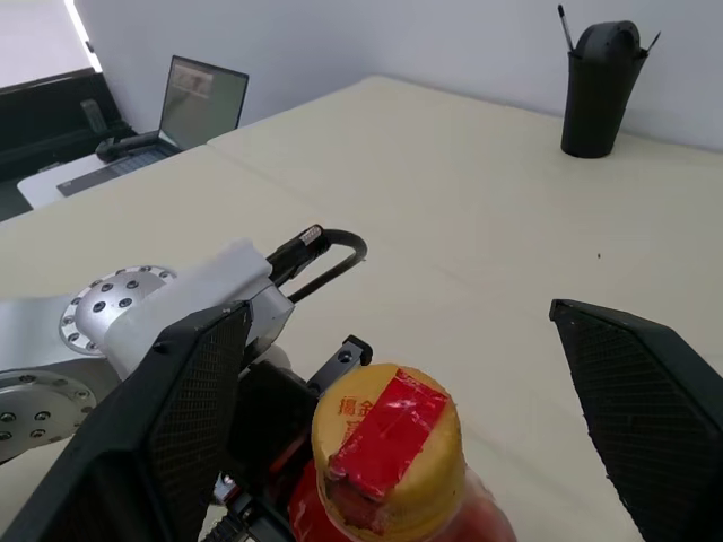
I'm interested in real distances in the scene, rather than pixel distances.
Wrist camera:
1. How much is the distance from pixel x=229, y=119 to pixel x=600, y=312?
89.8 centimetres
2. Which is nearer to us in this shot, pixel x=557, y=306 or pixel x=207, y=375?
Looks like pixel x=207, y=375.
3. Is pixel x=600, y=312 farther from the camera than pixel x=688, y=452, or is it the other way around?
Probably pixel x=600, y=312.
4. Farther one, pixel x=677, y=454 or pixel x=229, y=119?
My answer is pixel x=229, y=119.
